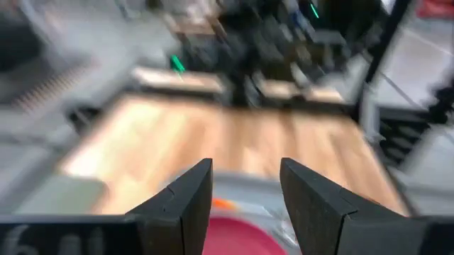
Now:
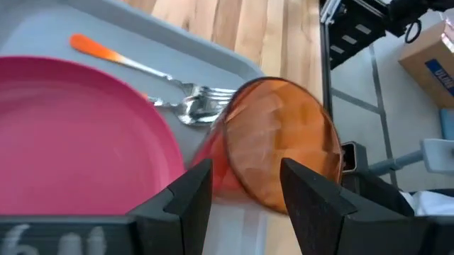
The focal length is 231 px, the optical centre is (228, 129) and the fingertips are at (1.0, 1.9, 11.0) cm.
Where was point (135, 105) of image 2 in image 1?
[253, 235]
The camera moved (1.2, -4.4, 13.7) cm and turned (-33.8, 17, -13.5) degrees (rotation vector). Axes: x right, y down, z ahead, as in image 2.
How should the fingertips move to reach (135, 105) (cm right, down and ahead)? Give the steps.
Match in image 1: (253, 235)
Lens distortion: small
Corrected for the turn = (253, 235) rotated by (33.8, -17, 13.5) degrees = (175, 87)
Shift in x = 175 − 135 = 40 px
Pixels from centre = 175 − 228 = -53 px
Depth = (focal length × move right − pixels from centre × move ahead) ÷ shift = (231 × 1.2 − (-53) × 13.7) ÷ 40 = (277.2 − (-726.1)) ÷ 40 = 1003.3 ÷ 40 = 25.1 cm
Right of the camera = (x − centre x) × depth ÷ focal length = (135 − 228) × 25.1 ÷ 231 = -10.1 cm
Down from the camera = (y − centre y) × depth ÷ focal length = (105 − 129) × 25.1 ÷ 231 = -2.6 cm
From the fingertips = (right, down, depth) − fingertips = (-10.1, -2.6, 25.1) − (1.0, 1.9, 11.0) = (-11.1, -4.5, 14.1) cm
Between the fingers? no
